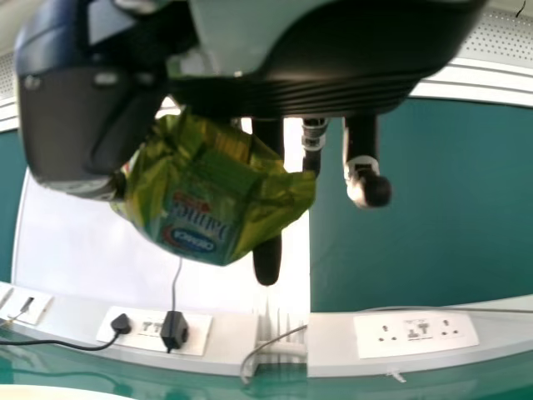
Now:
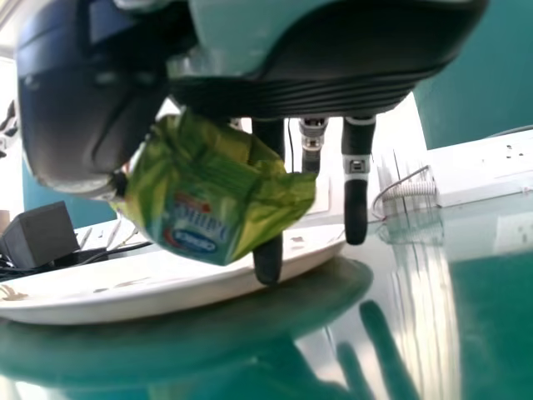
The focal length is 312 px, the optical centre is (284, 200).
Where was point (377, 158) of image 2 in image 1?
[263, 305]
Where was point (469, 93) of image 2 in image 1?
[361, 265]
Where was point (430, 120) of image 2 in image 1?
[319, 283]
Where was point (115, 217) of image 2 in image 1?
[8, 282]
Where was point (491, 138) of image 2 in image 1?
[368, 313]
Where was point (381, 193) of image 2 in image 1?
[256, 350]
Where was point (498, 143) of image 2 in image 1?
[374, 321]
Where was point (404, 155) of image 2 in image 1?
[287, 310]
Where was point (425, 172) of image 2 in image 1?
[304, 331]
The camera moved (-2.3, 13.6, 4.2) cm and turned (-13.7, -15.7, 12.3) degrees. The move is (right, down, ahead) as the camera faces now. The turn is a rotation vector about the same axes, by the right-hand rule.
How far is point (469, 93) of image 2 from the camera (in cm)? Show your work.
In image 1: (361, 265)
Lens distortion: too large to triangulate
Depth by eye ≈ 50.8 cm
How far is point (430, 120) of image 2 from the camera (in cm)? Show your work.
In image 1: (319, 283)
Lens distortion: too large to triangulate
Depth by eye ≈ 54.2 cm
